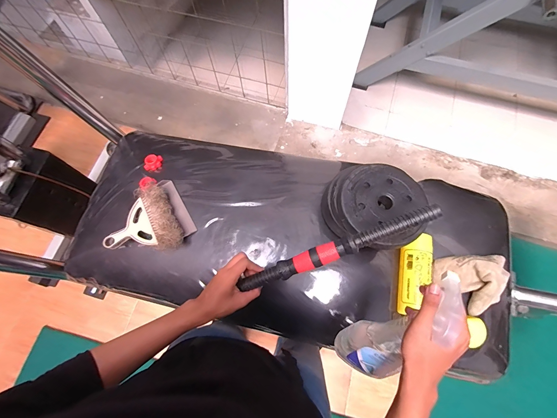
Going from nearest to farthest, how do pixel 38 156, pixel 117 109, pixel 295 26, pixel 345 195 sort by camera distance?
1. pixel 345 195
2. pixel 38 156
3. pixel 295 26
4. pixel 117 109

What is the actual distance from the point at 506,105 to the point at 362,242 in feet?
7.051

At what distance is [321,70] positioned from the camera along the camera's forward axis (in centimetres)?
119.7

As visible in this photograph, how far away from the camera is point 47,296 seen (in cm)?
126.4

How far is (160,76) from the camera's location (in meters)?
1.686

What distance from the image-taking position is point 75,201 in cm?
96.4

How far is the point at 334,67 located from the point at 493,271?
0.944 metres

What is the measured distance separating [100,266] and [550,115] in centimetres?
262.2

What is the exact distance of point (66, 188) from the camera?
0.907 meters

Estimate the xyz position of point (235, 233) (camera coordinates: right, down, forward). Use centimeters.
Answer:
(-10.4, 6.0, 67.1)

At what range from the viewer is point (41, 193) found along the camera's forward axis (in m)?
0.853

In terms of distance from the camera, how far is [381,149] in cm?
145.2

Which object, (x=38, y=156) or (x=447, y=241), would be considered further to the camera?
(x=38, y=156)

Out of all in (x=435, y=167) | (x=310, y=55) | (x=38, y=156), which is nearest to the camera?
(x=38, y=156)

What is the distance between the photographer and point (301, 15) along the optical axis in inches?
38.94

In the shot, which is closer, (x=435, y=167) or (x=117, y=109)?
(x=435, y=167)

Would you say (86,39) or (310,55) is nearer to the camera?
(310,55)

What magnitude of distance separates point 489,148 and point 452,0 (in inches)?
36.97

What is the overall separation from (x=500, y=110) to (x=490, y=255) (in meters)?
1.760

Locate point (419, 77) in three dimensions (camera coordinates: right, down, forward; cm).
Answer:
(95.7, -89.1, 188.1)

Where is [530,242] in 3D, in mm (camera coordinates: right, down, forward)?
(1227, 162, 1350)

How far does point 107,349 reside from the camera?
38.6 centimetres

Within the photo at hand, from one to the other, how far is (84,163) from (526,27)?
9.821 feet
